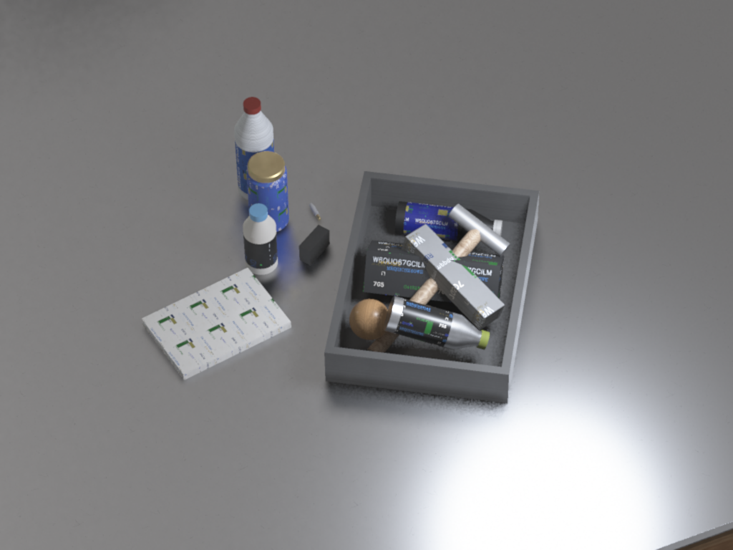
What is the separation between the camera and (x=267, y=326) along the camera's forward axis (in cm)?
456.8

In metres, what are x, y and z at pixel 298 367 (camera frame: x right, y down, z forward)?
(-0.112, 0.152, 4.529)

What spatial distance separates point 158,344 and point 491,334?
550 millimetres

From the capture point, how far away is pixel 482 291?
4521 mm

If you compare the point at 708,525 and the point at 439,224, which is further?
the point at 439,224

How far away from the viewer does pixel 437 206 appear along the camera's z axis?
4.68 m

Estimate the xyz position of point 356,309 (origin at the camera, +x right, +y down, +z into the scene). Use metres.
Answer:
(-0.017, 0.056, 4.492)

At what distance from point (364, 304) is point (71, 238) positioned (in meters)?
0.56

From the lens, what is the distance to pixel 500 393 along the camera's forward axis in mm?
4460

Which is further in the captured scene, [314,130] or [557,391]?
[314,130]

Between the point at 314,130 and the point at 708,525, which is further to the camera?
the point at 314,130

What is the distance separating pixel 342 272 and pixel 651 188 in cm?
59.1

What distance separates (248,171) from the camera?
463.5 centimetres

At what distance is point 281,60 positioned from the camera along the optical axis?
498.5cm

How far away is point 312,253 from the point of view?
4.66 metres

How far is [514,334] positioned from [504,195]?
1.008ft

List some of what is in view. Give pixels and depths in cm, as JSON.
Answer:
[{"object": "book", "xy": [216, 323], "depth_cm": 457.3}, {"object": "bottle", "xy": [260, 240], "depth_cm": 459.3}]

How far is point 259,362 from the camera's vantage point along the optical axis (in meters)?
4.54
